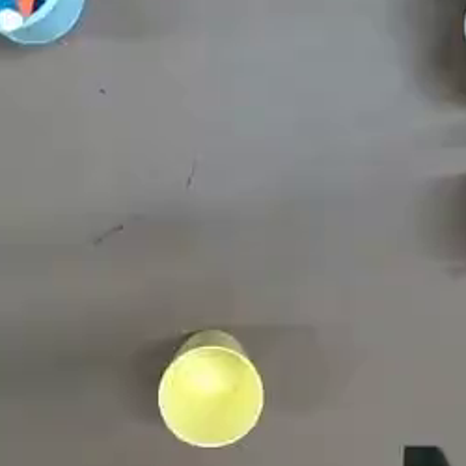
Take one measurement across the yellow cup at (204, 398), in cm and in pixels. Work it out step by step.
Physical size ≈ 7.9 cm
Edges: (171, 432), (246, 357)
Size in pixels = √((246 - 171)² + (432 - 357)²) = 106 px
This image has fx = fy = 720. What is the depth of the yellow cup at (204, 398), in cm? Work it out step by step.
Distance from the camera = focal length · physical size / size in pixels = 720 · 7.9 / 106 = 53.7 cm
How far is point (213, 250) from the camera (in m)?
0.594
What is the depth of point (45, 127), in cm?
58.2
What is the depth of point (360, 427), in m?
0.610
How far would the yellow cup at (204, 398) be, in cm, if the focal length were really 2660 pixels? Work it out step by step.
Distance from the camera = focal length · physical size / size in pixels = 2660 · 7.9 / 106 = 198.2 cm
